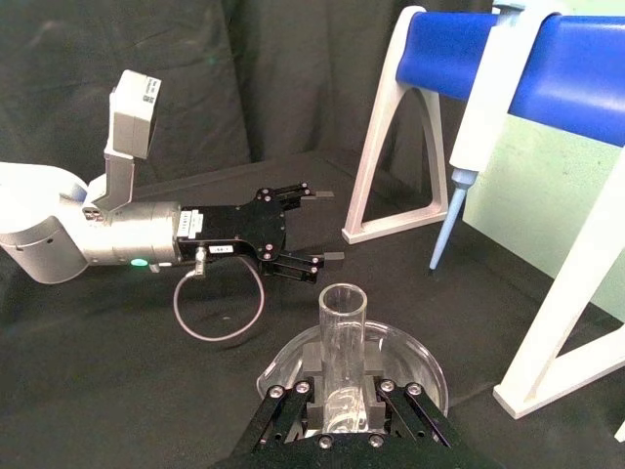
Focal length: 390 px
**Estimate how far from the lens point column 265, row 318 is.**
Roughly 41.3 centimetres from the viewpoint.

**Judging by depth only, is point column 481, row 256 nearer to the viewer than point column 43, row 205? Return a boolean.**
False

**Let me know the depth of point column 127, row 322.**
Looks like 41.7 centimetres.

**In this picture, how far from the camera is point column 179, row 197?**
Roughly 68.9 centimetres.

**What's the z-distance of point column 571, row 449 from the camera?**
Point column 571, row 449 sits about 28.5 centimetres away.

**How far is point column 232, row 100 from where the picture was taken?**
Maybe 71.4 centimetres.

